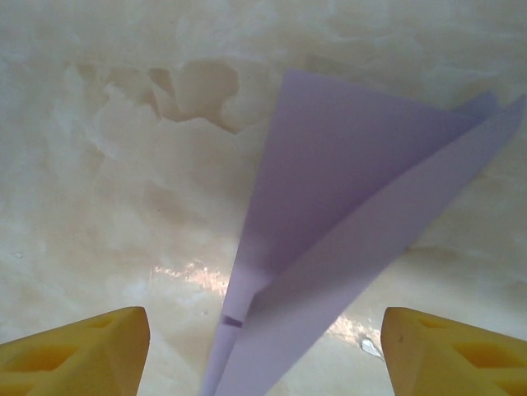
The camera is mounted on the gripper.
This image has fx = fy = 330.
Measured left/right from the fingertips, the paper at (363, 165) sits four centimetres to the right.
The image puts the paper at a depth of twelve centimetres.
